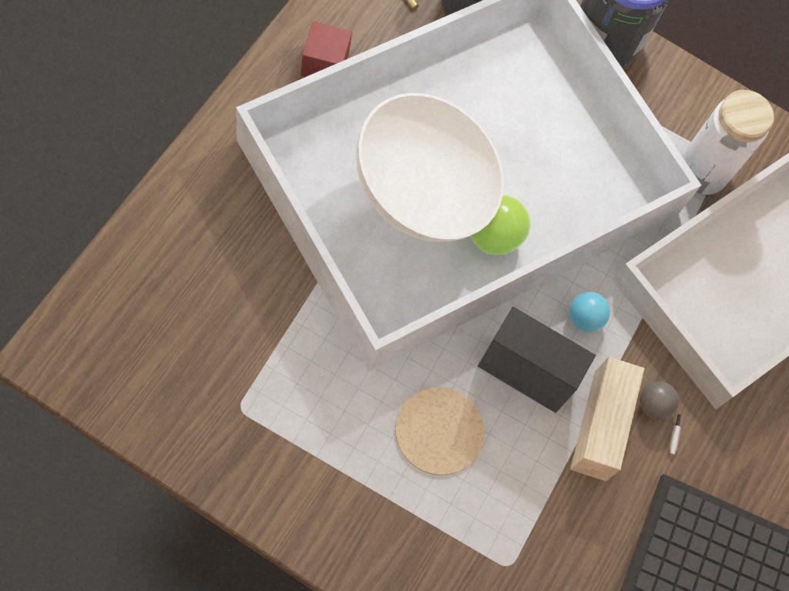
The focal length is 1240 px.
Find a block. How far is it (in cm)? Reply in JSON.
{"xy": [607, 419], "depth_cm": 124.3}
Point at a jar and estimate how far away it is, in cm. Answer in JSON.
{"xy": [728, 139], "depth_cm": 129.0}
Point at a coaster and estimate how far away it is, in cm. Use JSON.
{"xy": [439, 431], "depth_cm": 127.3}
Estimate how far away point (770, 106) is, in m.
1.29
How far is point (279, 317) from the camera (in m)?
1.30
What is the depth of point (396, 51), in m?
1.36
